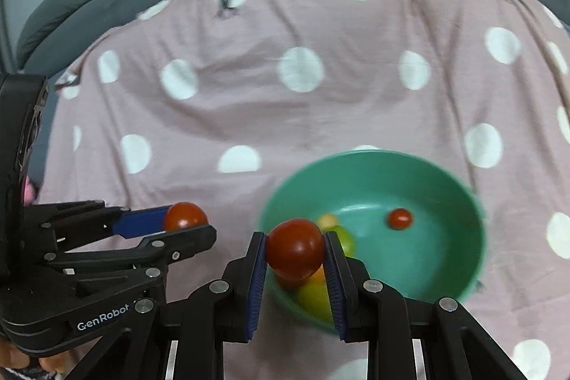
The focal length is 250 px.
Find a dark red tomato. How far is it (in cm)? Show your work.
Location: (295, 244)
Edges: (282, 223), (309, 277)
Size in the image = sqrt((309 - 282)^2 + (277 - 223)^2) = 60 px
Real size ≈ 2.8 cm
Distance = focal length * real size / size in the image = 250 * 2.8 / 60 = 11.7 cm
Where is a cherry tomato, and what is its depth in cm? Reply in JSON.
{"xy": [399, 218], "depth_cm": 27.2}
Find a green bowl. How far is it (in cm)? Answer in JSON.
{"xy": [432, 260], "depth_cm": 23.3}
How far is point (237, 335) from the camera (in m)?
0.065
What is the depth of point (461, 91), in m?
0.333
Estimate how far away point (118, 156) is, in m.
0.382
